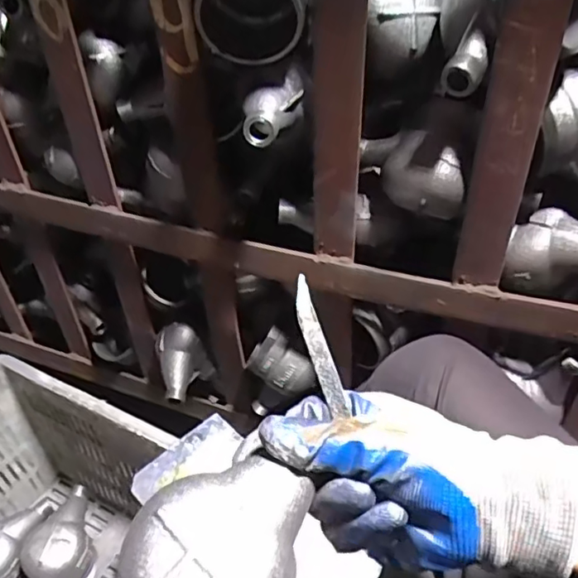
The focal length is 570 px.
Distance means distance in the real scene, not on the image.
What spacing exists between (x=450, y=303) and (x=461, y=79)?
20.7 cm

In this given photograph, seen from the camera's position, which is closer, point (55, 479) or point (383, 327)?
point (383, 327)

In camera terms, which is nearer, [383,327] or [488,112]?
[488,112]

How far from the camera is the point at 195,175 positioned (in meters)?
0.558

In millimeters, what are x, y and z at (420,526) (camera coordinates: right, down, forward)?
(64, 115, 277)

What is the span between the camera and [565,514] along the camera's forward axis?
0.858ft

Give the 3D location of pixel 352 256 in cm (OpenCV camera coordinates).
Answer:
(5.9, -3.0, 53.1)

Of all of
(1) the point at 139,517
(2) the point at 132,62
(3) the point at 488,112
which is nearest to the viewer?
(1) the point at 139,517

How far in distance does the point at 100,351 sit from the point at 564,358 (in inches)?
24.30

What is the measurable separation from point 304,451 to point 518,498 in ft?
0.333

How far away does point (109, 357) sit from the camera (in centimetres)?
83.6

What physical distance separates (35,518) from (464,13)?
769 mm

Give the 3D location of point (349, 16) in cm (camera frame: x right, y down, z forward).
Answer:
(4.3, -19.3, 40.3)

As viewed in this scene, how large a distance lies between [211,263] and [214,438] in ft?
0.620

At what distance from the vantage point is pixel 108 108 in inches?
21.92

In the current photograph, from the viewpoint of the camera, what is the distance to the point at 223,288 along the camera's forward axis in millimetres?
630

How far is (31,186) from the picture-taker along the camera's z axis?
663mm

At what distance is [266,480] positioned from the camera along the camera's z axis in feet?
0.914

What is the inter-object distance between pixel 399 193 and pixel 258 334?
37.2 cm

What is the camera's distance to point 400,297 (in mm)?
536

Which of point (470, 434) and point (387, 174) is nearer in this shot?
point (470, 434)

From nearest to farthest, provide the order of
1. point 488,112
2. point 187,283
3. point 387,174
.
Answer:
point 488,112
point 387,174
point 187,283

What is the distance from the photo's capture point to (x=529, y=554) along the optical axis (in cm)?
26.9
